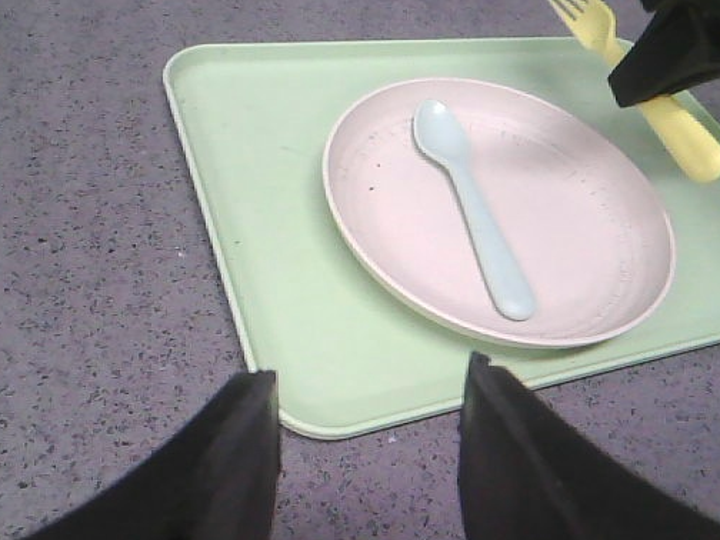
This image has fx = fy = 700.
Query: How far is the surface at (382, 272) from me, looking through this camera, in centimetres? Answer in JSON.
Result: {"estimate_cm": 32.5}
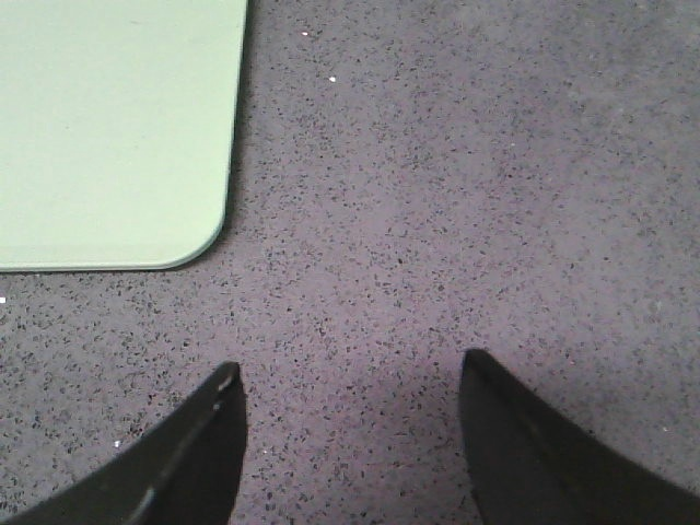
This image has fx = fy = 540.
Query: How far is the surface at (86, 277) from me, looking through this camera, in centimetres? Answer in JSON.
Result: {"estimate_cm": 30.0}
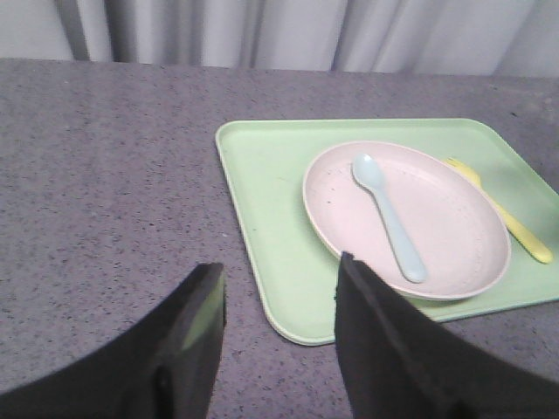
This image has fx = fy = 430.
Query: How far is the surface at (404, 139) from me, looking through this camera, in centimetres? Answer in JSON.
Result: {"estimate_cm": 54.4}
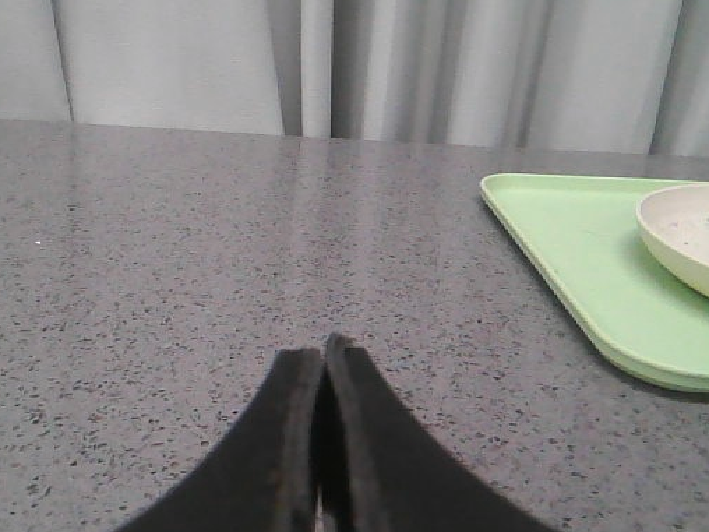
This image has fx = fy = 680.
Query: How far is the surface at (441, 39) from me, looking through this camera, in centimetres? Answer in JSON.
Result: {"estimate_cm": 63.5}
